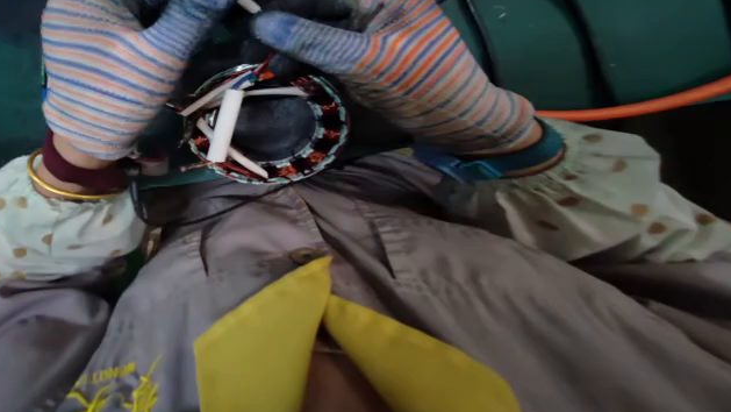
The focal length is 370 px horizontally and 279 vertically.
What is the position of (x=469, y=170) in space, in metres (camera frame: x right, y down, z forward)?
(0.056, -0.030, 0.259)

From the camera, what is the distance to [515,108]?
22.6 centimetres

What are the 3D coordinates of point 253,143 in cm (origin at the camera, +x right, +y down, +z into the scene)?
(-8.6, -6.4, 30.6)

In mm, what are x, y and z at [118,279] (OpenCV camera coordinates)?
(-193, 89, 283)

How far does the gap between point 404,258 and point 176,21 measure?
0.21 meters

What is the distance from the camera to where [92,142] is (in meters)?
0.14

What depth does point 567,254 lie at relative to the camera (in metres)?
0.32

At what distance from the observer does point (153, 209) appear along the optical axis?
1.474ft

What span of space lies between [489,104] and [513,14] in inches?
6.07

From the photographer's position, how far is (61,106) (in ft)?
0.41

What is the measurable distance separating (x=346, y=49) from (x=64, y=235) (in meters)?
0.21

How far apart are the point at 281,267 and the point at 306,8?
182mm

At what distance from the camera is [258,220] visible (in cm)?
26.4

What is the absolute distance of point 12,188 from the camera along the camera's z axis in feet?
0.55

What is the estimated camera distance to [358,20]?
179 mm

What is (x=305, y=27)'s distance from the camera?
16.0 centimetres
